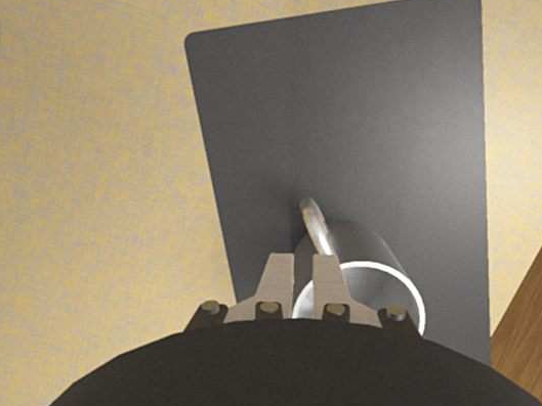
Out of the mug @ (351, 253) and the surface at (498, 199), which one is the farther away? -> surface at (498, 199)
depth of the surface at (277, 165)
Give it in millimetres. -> 306
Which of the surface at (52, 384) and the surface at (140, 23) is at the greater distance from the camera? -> surface at (52, 384)
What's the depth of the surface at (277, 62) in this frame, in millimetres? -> 287
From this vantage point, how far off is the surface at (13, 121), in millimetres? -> 308
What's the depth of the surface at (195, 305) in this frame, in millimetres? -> 341
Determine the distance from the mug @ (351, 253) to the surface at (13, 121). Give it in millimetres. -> 271
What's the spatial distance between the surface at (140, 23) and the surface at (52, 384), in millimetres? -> 322
